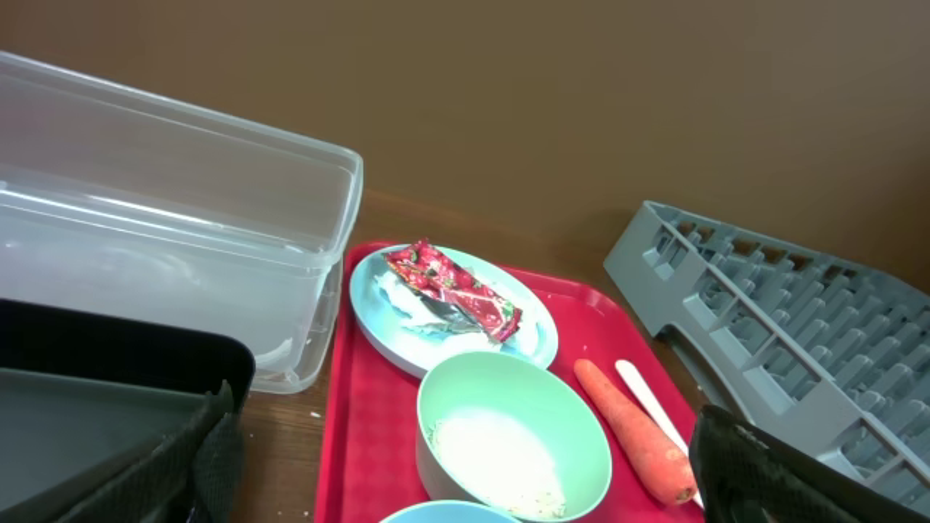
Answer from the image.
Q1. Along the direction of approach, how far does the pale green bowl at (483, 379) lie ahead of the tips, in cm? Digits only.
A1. 18

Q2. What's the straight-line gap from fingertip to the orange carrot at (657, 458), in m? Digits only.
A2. 0.27

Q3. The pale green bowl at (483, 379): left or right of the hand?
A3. right

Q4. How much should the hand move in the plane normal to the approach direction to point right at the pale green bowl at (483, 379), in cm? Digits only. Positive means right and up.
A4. (1, -13)

